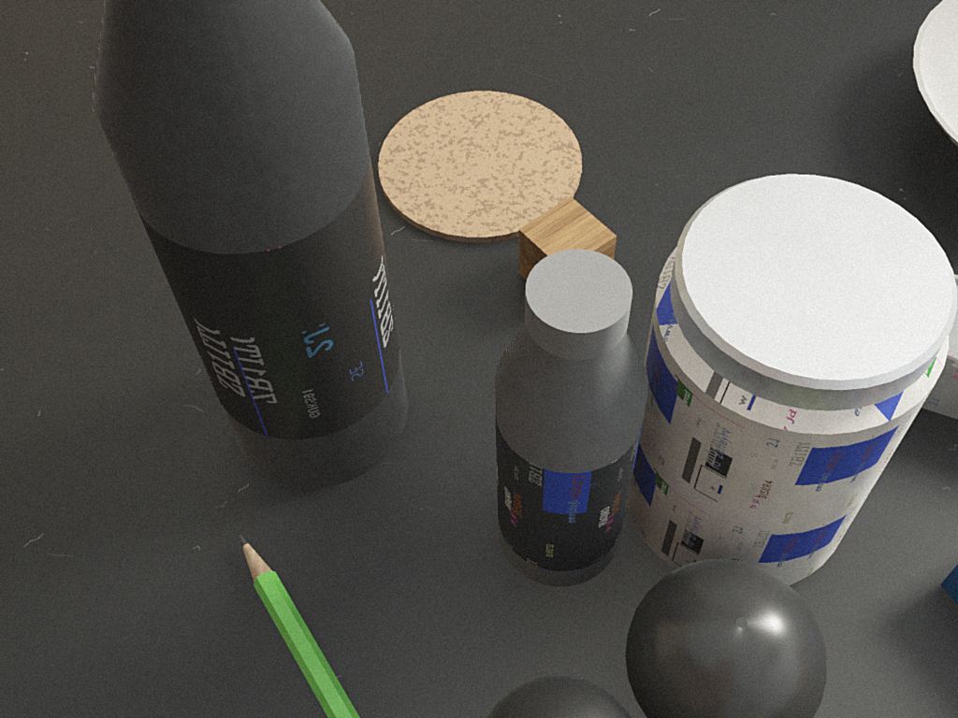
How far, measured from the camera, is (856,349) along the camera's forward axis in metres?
0.296

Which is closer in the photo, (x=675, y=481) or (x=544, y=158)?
(x=675, y=481)

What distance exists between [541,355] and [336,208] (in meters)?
0.077

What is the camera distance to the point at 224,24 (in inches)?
10.51

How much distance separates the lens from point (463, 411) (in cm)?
45.7

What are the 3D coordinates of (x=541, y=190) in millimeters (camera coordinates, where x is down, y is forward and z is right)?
(-84, 525, 31)

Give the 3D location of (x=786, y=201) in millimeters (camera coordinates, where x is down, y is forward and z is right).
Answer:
(-49, 328, 96)

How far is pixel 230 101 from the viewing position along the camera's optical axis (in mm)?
277

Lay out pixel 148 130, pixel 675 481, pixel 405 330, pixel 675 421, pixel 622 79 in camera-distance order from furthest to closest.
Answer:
pixel 622 79, pixel 405 330, pixel 675 481, pixel 675 421, pixel 148 130

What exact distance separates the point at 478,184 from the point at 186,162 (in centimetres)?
25.8

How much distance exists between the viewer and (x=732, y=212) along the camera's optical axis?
326mm

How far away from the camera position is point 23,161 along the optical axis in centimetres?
55.2

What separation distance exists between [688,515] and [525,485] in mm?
62

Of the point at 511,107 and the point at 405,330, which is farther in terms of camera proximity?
the point at 511,107

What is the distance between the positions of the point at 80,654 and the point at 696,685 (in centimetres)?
23.1

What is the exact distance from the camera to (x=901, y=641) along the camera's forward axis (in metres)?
0.395

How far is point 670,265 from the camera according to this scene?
0.339 meters
